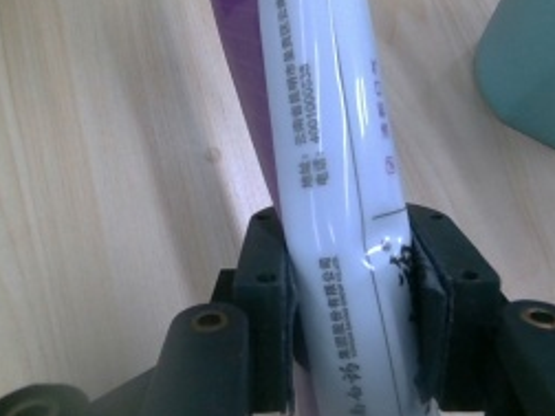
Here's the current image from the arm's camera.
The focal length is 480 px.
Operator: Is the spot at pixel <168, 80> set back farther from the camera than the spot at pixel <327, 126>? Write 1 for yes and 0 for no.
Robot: 1
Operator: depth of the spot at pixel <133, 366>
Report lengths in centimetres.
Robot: In this image, the depth of the spot at pixel <133, 366> is roughly 14.7 cm.
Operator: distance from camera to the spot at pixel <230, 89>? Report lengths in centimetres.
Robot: The spot at pixel <230, 89> lies at roughly 18.9 cm from the camera.
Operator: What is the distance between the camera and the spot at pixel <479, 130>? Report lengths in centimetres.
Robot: From where the picture was taken, the spot at pixel <479, 130> is about 19.4 cm away.
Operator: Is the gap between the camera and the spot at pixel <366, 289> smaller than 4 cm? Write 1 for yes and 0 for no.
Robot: 0
